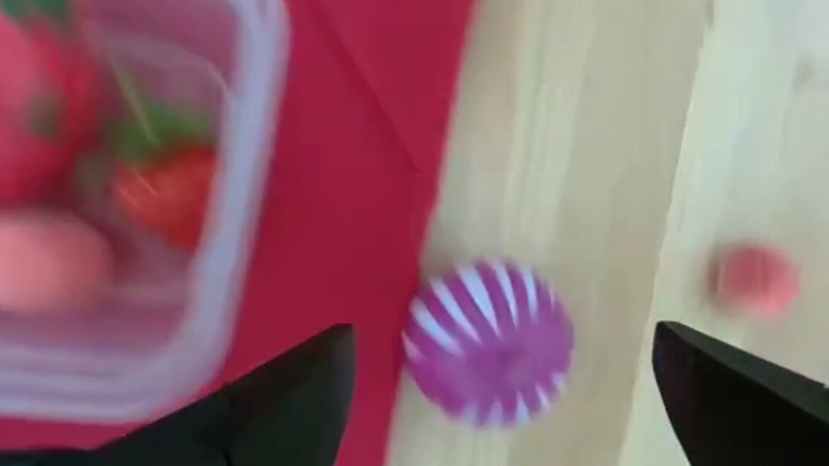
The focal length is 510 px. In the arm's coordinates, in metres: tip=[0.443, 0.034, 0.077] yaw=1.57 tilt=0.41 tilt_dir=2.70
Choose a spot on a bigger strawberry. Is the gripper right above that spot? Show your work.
Bigger strawberry: at (24, 79)
Going straight down, the gripper lands at: (462, 320)
Error right in the picture ≈ -0.110 m
Error up in the picture ≈ 0.061 m
Picture right, in the arm's axes = (cos(yaw), sin(yaw)) = (cos(1.57), sin(1.57)) = (0.001, 1.000)
Picture up, in the arm's axes = (-sin(yaw), cos(yaw)) = (-1.000, 0.001)
Move = error right × picture right + error up × picture up = -0.110 × (0.001, 1.000) + 0.061 × (-1.000, 0.001) = (-0.061, -0.110) m
New position = tip + move = (0.443, 0.034) + (-0.061, -0.110) = (0.382, -0.076) m
Length of the move = √((-0.061)² + (-0.110)²) = 0.126 m
Lined up (within 0.02 m)? 0.126 ≥ 0.02, so no
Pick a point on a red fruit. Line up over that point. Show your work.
Red fruit: at (160, 192)
Going straight down, the gripper lands at: (462, 320)
Error right in the picture ≈ -0.084 m
Error up in the picture ≈ 0.036 m
Picture right, in the arm's axes = (cos(yaw), sin(yaw)) = (cos(1.57), sin(1.57)) = (0.001, 1.000)
Picture up, in the arm's axes = (-sin(yaw), cos(yaw)) = (-1.000, 0.001)
Move = error right × picture right + error up × picture up = -0.084 × (0.001, 1.000) + 0.036 × (-1.000, 0.001) = (-0.036, -0.084) m
New position = tip + move = (0.443, 0.034) + (-0.036, -0.084) = (0.407, -0.050) m
Length of the move = √((-0.036)² + (-0.084)²) = 0.091 m
Lined up before the move (within 0.02 m)? 0.091 ≥ 0.02, so no
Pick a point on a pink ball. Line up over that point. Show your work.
Pink ball: at (35, 259)
Going straight down, the gripper lands at: (462, 320)
Error right in the picture ≈ -0.114 m
Error up in the picture ≈ 0.017 m
Picture right, in the arm's axes = (cos(yaw), sin(yaw)) = (cos(1.57), sin(1.57)) = (0.001, 1.000)
Picture up, in the arm's axes = (-sin(yaw), cos(yaw)) = (-1.000, 0.001)
Move = error right × picture right + error up × picture up = -0.114 × (0.001, 1.000) + 0.017 × (-1.000, 0.001) = (-0.017, -0.114) m
New position = tip + move = (0.443, 0.034) + (-0.017, -0.114) = (0.426, -0.080) m
Length of the move = √((-0.017)² + (-0.114)²) = 0.115 m
Lined up before the move (within 0.02 m)? 0.115 ≥ 0.02, so no
